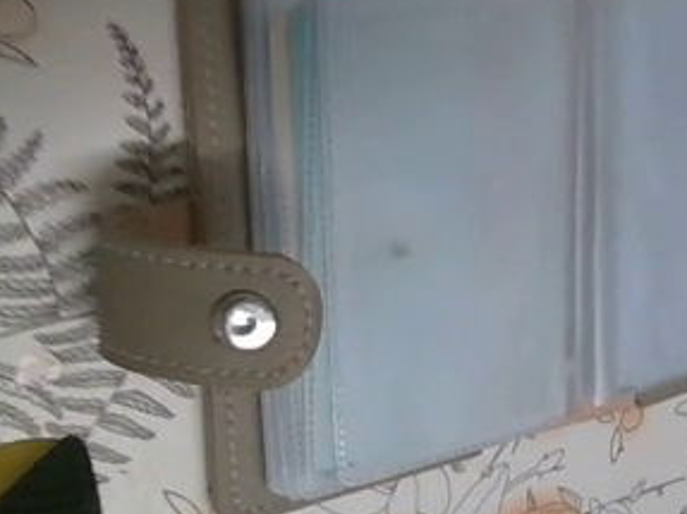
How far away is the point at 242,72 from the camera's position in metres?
0.161

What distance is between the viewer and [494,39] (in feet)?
0.570

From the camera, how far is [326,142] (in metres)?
0.164

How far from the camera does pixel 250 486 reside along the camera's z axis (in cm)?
18.1

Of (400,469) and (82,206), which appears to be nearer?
(82,206)

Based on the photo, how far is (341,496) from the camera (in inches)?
7.41

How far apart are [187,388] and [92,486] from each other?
2.95 inches

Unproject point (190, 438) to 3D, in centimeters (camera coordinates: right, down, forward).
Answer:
(-2.8, 3.3, 17.7)

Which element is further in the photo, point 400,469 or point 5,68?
point 400,469

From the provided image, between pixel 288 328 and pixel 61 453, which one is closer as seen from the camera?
pixel 61 453

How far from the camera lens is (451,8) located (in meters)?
0.167

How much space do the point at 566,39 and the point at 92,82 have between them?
9.2 centimetres

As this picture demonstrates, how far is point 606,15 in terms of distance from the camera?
0.185 meters

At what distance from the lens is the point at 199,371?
14.8 centimetres

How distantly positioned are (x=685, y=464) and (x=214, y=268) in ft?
0.496

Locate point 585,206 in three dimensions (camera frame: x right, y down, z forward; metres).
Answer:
(0.051, -0.011, 0.195)

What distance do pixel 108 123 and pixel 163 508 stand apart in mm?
71

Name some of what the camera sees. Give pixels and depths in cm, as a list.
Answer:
- card holder (518, 211): 18.7 cm
